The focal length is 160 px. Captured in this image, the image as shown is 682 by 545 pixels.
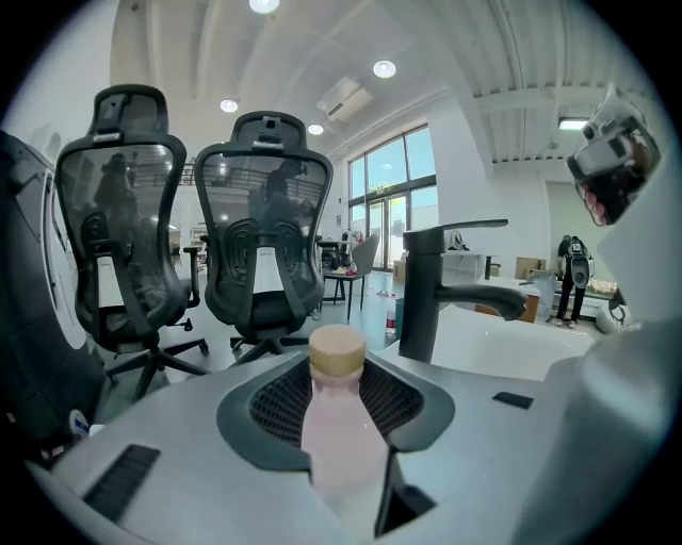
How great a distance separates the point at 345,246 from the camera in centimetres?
539.1

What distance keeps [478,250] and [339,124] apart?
219.74 inches

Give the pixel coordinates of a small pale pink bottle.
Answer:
(339, 432)

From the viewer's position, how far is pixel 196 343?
70.8 cm

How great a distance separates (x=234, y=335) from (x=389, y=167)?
5.559 metres

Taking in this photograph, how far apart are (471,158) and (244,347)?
4759 mm

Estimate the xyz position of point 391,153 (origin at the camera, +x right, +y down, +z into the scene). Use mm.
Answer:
(1648, -3745, 4212)

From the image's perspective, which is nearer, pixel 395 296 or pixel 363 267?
pixel 363 267

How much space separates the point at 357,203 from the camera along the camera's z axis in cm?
552.9

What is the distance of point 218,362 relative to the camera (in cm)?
71.3

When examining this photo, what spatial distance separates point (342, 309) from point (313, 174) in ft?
4.760

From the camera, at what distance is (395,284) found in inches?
123.48

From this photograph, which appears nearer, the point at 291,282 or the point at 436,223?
the point at 291,282

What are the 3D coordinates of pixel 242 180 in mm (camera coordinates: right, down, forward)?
(-329, -318, 456)

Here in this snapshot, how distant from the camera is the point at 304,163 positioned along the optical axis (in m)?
0.514

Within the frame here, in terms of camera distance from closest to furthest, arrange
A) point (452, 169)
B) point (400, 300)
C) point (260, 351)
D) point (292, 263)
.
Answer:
point (292, 263) → point (260, 351) → point (400, 300) → point (452, 169)

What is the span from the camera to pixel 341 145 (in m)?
4.765

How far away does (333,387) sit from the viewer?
87 millimetres
